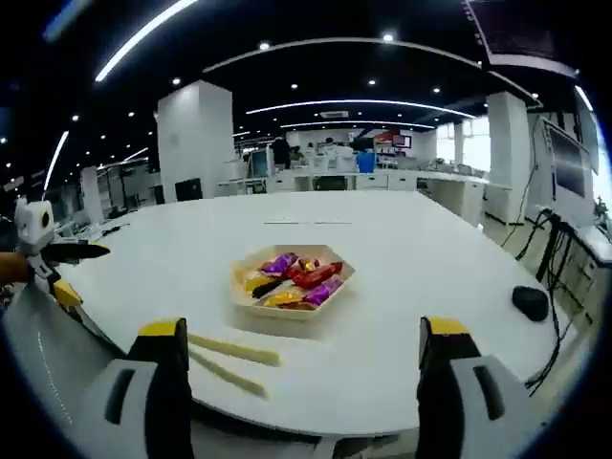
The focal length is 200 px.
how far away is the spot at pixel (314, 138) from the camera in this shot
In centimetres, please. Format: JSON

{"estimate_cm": 544.8}

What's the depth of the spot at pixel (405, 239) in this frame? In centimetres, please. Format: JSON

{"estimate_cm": 47.3}

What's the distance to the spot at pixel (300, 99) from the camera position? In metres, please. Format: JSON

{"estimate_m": 4.445}

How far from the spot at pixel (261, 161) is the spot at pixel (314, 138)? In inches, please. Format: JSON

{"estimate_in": 140.5}

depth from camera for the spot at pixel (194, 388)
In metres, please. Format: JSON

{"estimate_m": 0.147}

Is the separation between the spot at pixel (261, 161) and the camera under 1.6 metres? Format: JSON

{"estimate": false}

